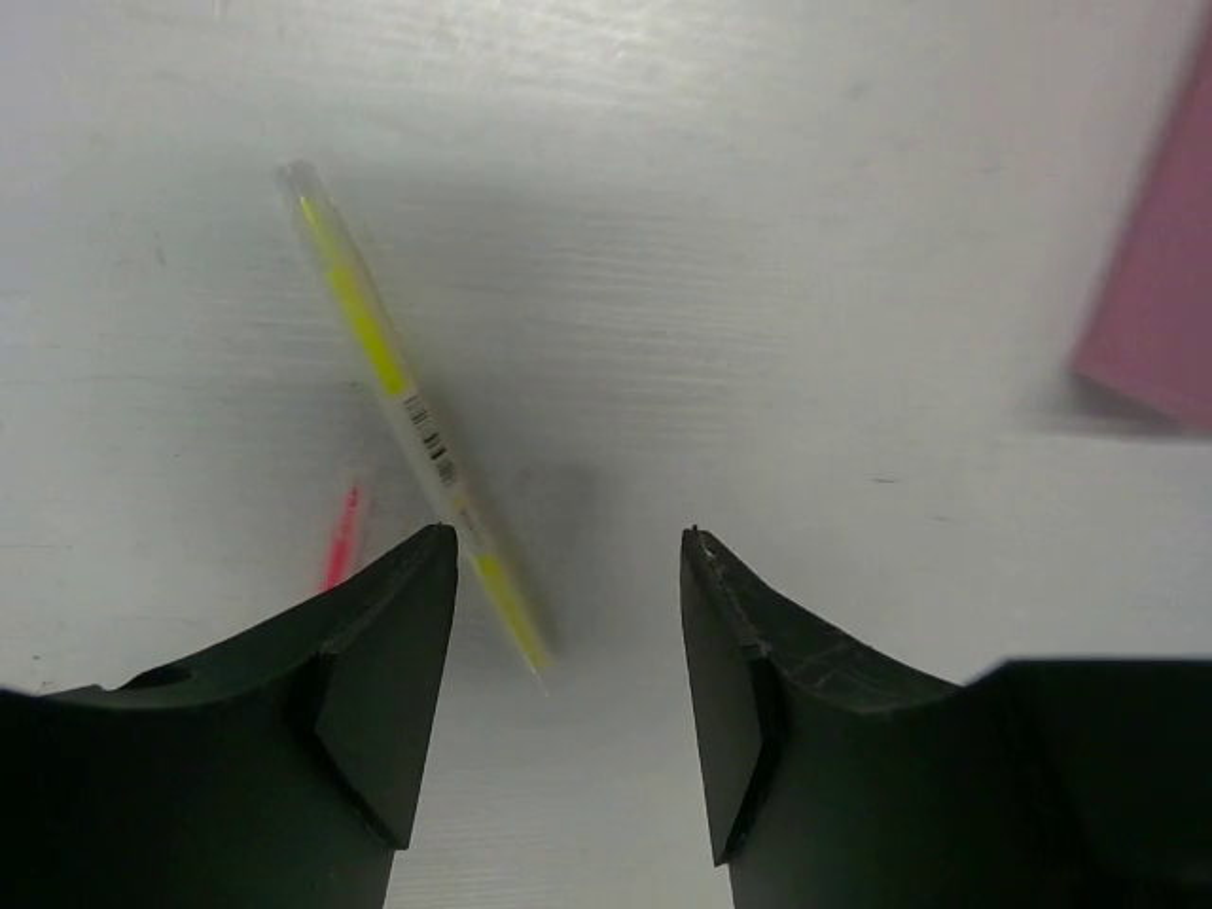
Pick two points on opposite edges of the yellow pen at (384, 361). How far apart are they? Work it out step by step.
Physical size: about 15.2 cm
Edge pixels: (289, 164), (535, 672)
Size in the image = sqrt((535 - 289)^2 + (672 - 164)^2) = 564 px
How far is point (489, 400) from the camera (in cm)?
18.9
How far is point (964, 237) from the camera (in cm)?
18.9
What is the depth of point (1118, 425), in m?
0.219
